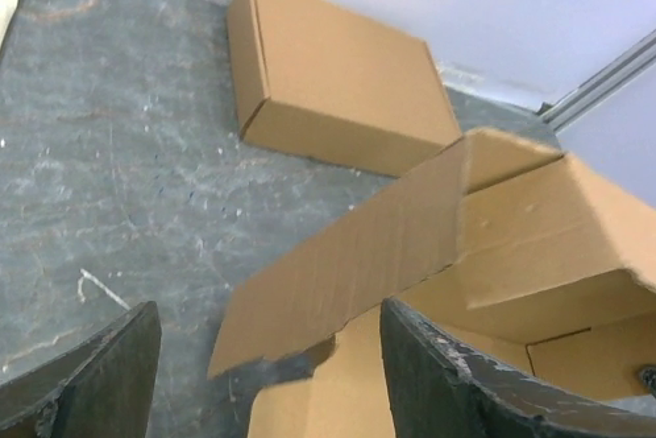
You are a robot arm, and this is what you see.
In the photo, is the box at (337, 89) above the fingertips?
Yes.
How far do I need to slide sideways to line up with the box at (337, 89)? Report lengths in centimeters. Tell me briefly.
The side-to-side move that centers the gripper on the box at (337, 89) is 7.3 cm right.
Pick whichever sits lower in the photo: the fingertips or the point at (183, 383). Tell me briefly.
In the photo, the point at (183, 383) appears lower than the fingertips.
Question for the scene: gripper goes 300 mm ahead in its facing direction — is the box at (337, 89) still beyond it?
yes
